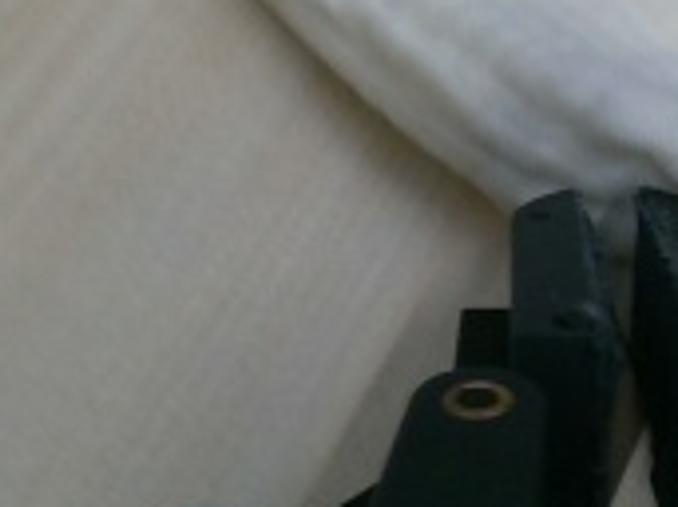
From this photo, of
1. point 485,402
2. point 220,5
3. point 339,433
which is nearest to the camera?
point 485,402

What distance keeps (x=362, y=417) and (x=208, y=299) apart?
0.027m

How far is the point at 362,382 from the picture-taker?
116 mm

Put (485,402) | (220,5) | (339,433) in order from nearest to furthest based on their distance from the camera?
(485,402), (339,433), (220,5)

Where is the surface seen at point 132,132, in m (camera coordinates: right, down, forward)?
(-0.029, -0.018, 0.136)

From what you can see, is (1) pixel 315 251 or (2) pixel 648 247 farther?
(1) pixel 315 251

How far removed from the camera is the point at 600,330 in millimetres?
74

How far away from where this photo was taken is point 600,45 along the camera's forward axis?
0.372 feet

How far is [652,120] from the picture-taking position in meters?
0.102

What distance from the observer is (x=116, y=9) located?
0.477 feet

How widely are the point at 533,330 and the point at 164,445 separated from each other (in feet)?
0.193

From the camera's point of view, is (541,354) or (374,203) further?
(374,203)

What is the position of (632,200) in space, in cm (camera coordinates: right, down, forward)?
(3.6, -0.7, 10.2)

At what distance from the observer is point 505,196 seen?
0.106 m

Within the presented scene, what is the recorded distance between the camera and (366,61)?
0.381 ft

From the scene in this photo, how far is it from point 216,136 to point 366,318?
0.037 m

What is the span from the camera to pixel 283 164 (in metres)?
0.131

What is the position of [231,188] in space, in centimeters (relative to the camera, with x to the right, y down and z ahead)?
(-1.5, -1.0, 13.0)

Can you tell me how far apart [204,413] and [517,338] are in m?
0.055

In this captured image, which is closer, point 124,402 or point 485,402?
point 485,402

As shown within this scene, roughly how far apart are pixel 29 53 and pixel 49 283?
0.128 ft

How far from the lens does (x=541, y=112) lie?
0.107m

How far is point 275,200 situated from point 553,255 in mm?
53
